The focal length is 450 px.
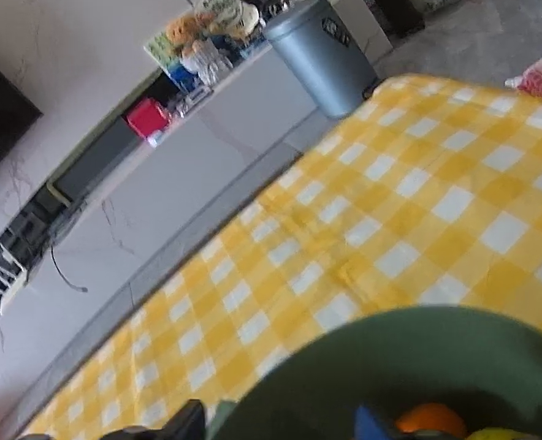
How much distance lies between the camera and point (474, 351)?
0.178 m

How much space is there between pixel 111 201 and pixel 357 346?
1556 millimetres

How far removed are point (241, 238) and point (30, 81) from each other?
1555mm

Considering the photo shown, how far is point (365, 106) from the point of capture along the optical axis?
0.546 meters

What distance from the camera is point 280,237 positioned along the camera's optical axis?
1.499 feet

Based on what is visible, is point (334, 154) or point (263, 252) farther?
point (334, 154)

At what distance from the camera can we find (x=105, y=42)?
5.457 feet

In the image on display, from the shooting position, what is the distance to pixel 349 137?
1.691 feet

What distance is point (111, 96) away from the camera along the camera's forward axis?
5.741ft

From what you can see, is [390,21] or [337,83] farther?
[390,21]

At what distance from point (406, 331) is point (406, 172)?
0.768ft

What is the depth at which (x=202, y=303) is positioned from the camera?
46.3 cm

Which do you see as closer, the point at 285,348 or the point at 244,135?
the point at 285,348

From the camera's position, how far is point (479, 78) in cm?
126.3

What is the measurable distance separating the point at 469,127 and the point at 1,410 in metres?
2.147

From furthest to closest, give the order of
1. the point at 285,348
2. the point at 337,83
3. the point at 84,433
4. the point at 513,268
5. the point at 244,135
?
the point at 244,135
the point at 337,83
the point at 84,433
the point at 285,348
the point at 513,268

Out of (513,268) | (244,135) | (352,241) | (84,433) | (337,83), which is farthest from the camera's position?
(244,135)

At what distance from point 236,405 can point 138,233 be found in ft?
5.130

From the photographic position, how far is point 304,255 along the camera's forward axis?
41.0 centimetres

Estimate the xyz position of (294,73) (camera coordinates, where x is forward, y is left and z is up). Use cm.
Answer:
(158.9, -8.1, 52.6)

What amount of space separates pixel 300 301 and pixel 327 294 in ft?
0.081

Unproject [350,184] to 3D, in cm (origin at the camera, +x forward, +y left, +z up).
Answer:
(44.8, -7.7, 3.6)

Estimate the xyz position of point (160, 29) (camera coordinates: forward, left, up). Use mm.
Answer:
(1721, 439, 785)
